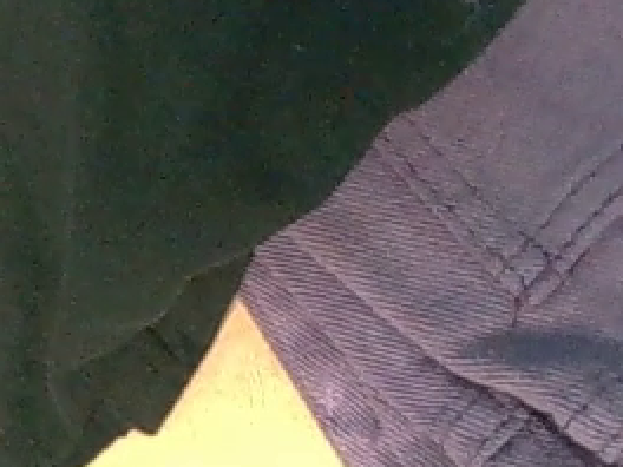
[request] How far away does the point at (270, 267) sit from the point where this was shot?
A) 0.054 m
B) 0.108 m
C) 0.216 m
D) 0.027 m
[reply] C)
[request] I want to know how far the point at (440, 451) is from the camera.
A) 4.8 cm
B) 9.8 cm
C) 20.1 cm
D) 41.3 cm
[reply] C)
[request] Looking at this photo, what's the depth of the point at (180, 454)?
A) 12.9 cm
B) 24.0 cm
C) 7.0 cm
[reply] B)
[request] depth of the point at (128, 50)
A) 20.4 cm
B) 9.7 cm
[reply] A)
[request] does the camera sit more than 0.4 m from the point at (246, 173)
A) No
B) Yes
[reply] A)
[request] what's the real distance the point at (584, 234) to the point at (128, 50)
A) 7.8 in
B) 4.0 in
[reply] B)
